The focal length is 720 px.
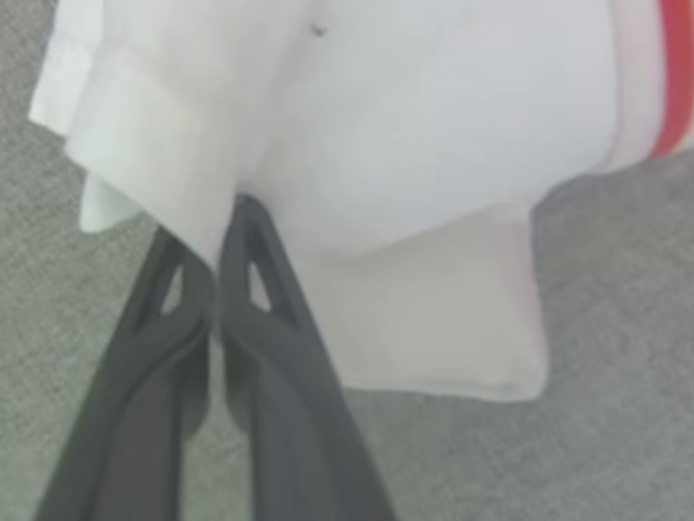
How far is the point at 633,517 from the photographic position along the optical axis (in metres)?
0.15

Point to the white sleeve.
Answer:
[338, 31]

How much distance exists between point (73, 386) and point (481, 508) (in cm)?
8.2

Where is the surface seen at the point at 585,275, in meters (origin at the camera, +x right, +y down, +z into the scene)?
(0.043, 0.002, 0.138)

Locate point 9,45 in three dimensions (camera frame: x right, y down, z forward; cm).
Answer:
(-6.6, -4.2, 13.0)

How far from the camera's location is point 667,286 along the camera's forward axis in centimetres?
13.9

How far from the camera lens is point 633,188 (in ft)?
0.44

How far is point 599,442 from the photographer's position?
145 mm

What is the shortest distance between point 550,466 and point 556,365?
0.064 feet

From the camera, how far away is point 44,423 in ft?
0.47

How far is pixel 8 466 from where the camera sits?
0.472 feet

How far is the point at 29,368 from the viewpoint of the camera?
0.14 meters

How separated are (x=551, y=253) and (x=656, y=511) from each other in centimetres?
5.4

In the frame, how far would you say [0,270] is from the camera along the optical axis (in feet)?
0.45
